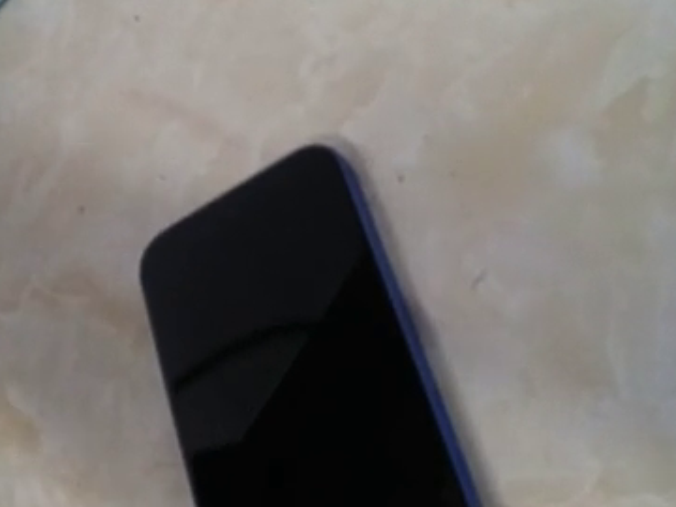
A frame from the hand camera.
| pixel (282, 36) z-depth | 11.4 in |
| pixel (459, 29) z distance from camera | 10.2 in |
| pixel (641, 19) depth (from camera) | 9.3 in |
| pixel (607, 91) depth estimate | 9.2 in |
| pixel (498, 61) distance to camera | 9.9 in |
